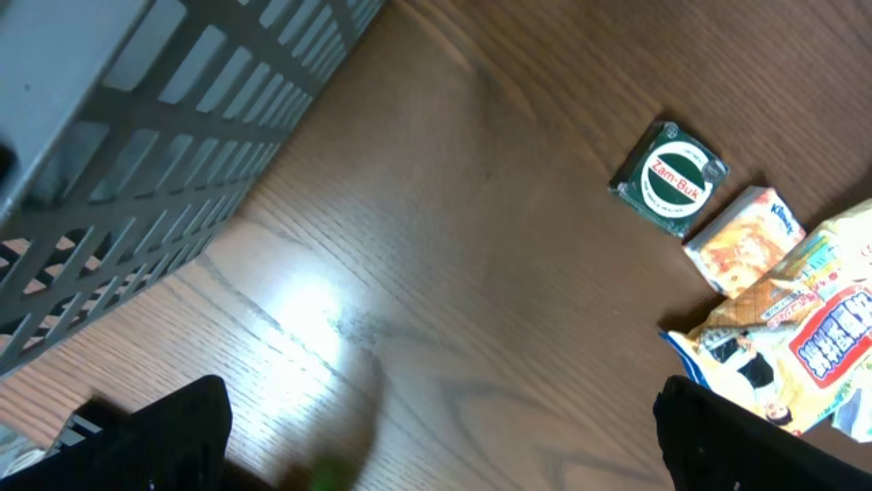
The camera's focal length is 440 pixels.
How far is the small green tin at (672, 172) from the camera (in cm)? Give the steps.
Real size ≈ 6.6 cm
Edge pixels: (643, 214), (696, 140)
Apparent size = √((696 - 643)² + (214 - 140)²) = 91 px
Depth = focal length · real size / apparent size = 440 · 6.6 / 91 = 31.9 cm
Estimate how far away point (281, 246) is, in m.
0.346
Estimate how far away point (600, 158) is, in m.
0.345
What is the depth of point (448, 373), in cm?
36.7
